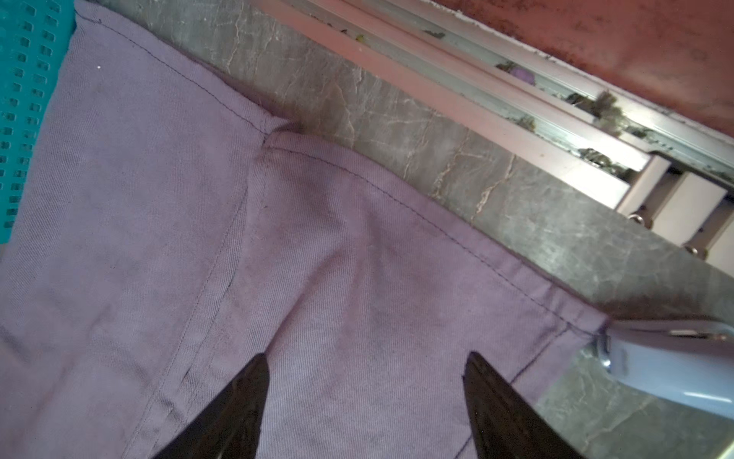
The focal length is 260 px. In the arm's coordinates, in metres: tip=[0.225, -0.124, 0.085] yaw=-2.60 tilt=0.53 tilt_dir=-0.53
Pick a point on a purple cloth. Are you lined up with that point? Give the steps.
Purple cloth: pixel (210, 240)
Spot straight below the gripper: (390, 306)
Gap right in the picture ~ -0.136 m
Gap up in the picture ~ 0.038 m
Picture right, in the arm's axes = (cos(yaw), sin(yaw)) = (cos(-2.60), sin(-2.60)) = (-0.857, -0.516)
Picture up, in the arm's axes = (-sin(yaw), cos(yaw)) = (0.516, -0.857)
Move = gap right * picture right + gap up * picture up = -0.136 * (-0.857, -0.516) + 0.038 * (0.516, -0.857) = (0.136, 0.038) m
New position = tip + move = (0.225, -0.124) + (0.136, 0.038) = (0.361, -0.086) m
Length of the move = sqrt(0.136**2 + 0.038**2) = 0.141 m
Lined up (within 0.02 m)? 0.141 >= 0.02, so no
